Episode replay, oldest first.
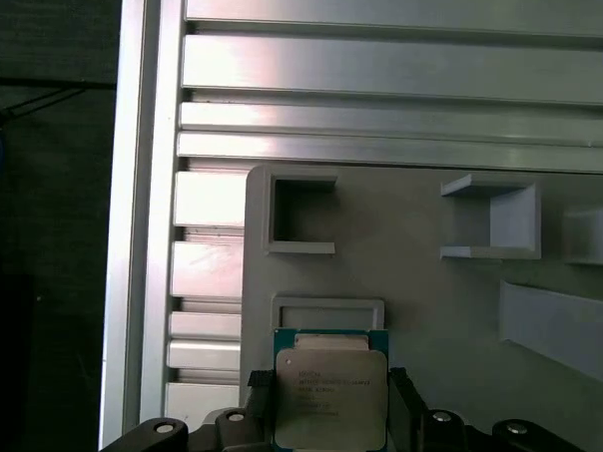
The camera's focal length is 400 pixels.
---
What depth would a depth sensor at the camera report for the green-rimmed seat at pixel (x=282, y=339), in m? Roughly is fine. Roughly 0.16 metres
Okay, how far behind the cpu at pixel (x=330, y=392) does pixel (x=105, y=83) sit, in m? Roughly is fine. Roughly 0.96 metres
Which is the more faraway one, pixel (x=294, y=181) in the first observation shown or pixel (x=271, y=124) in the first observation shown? Pixel (x=271, y=124) in the first observation shown
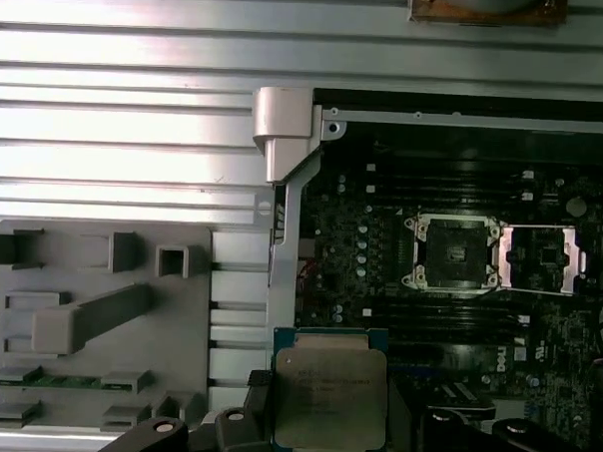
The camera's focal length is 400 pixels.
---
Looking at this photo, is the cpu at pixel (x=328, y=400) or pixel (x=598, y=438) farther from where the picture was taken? Pixel (x=598, y=438)
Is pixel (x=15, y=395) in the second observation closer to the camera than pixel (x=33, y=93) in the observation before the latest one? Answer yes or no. Yes
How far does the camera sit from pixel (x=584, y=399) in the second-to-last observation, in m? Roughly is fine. Roughly 0.21 metres
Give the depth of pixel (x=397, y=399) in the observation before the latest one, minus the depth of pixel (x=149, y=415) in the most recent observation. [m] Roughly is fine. -0.26 metres
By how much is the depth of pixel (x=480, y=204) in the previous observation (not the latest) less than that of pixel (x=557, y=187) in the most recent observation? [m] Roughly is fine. 0.16 metres
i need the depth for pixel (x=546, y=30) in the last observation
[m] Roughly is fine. Roughly 0.40 metres
